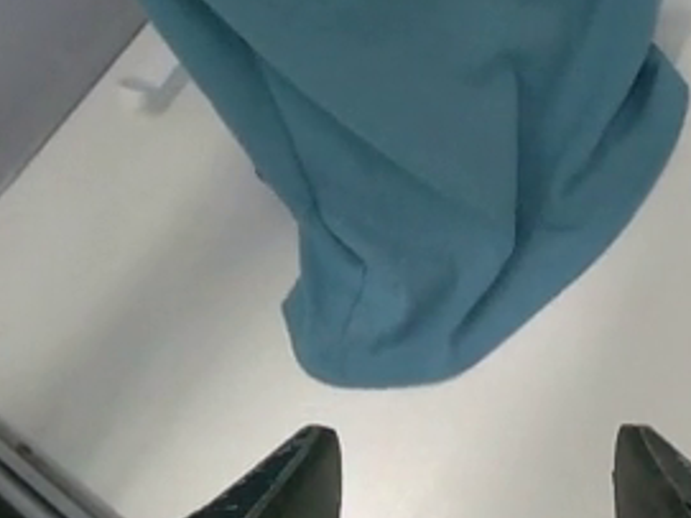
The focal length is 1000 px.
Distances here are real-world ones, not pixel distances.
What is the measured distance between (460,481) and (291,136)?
20.9 centimetres

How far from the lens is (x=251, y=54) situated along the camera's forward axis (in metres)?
0.486

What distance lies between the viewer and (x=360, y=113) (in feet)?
1.642

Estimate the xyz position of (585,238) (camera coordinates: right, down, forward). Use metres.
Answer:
(0.144, -0.012, 0.589)

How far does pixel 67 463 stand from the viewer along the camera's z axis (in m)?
0.672

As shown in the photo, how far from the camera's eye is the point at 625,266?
0.573m

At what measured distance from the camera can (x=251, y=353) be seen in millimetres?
653

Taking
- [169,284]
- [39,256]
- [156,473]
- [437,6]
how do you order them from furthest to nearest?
[39,256]
[169,284]
[156,473]
[437,6]

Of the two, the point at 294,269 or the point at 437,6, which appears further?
the point at 294,269

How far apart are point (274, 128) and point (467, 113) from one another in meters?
0.104

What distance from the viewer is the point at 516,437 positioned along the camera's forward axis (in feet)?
1.811

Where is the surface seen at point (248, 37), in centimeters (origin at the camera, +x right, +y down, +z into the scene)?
(-4.1, -9.9, 46.3)

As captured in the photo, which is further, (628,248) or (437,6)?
(628,248)

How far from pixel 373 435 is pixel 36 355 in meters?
0.268

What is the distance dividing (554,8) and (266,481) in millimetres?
481

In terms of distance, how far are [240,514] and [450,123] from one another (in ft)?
1.458

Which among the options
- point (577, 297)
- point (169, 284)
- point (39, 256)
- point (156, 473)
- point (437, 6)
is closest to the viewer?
point (437, 6)

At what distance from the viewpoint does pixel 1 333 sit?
2.466 ft

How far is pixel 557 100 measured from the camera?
0.578 m

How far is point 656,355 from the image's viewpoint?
1.770ft

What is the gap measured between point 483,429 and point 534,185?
149mm

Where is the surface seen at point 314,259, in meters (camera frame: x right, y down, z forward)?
(-0.016, 0.000, 0.605)

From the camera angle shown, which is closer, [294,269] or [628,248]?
[628,248]
